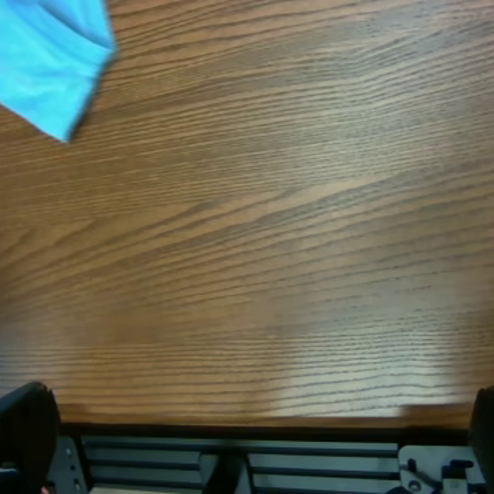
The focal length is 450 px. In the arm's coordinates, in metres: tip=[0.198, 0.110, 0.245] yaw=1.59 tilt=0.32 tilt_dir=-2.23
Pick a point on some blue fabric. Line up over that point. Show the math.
Blue fabric: pixel (28, 48)
Spot straight below the gripper: (350, 216)
Gap right in the picture ≈ -0.277 m
Gap up in the picture ≈ 0.133 m
Picture right, in the arm's axes = (cos(yaw), sin(yaw)) = (cos(1.59), sin(1.59)) = (-0.019, 1.000)
Picture up, in the arm's axes = (-sin(yaw), cos(yaw)) = (-1.000, -0.019)
Move = gap right · picture right + gap up · picture up = -0.277 · (-0.019, 1.000) + 0.133 · (-1.000, -0.019) = (-0.128, -0.280) m
Goal = tip + move = (0.198, 0.110) + (-0.128, -0.280) = (0.070, -0.170) m
Length of the move = √((-0.128)² + (-0.280)²) = 0.308 m
Lined up before moving (within 0.02 m)? 0.308 ≥ 0.02, so no
